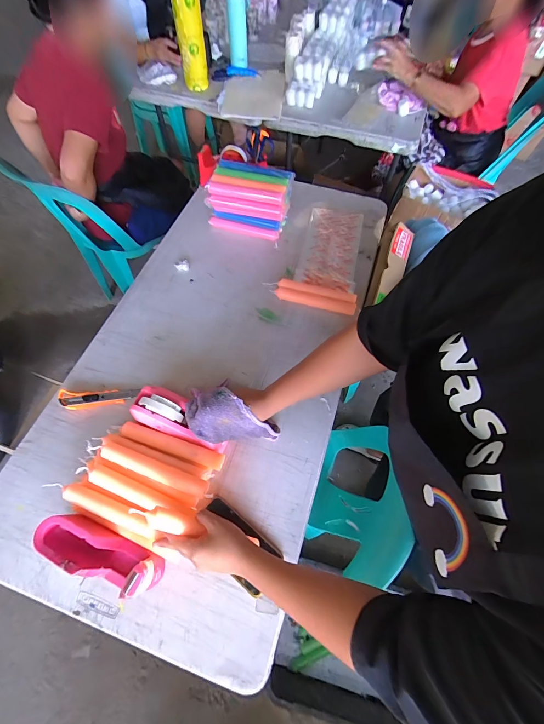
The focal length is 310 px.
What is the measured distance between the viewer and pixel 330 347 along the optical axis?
461 mm

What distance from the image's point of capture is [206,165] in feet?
3.06

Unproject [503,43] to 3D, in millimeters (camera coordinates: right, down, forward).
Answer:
(831, -1144, 1110)

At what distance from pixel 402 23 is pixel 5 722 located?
136.65 inches

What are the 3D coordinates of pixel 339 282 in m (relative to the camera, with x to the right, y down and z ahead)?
(0.174, -0.205, 0.799)

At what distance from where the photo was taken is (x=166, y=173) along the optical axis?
4.303 ft

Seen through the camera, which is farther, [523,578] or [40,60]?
[40,60]

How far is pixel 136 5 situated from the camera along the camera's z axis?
4.017 ft

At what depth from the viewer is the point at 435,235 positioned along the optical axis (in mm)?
830

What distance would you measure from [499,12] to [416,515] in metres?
1.74

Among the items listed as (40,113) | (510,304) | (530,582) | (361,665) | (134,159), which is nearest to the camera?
(530,582)

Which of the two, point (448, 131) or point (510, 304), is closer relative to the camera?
point (510, 304)

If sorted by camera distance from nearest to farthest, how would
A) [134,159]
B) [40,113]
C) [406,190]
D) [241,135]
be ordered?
[40,113] < [134,159] < [406,190] < [241,135]

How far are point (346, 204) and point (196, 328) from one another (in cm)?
59.7

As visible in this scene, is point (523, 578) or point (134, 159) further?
point (134, 159)

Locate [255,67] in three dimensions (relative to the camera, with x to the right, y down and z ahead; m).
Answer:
(-0.071, -1.259, 1.319)

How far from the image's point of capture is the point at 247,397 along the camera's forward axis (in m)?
0.54

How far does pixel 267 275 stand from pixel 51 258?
1450 mm

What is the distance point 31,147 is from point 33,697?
1905mm

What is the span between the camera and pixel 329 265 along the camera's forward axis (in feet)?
2.73

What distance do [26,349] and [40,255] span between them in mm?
560

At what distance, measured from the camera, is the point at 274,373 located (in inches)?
27.40

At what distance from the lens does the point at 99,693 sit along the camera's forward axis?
99.3cm
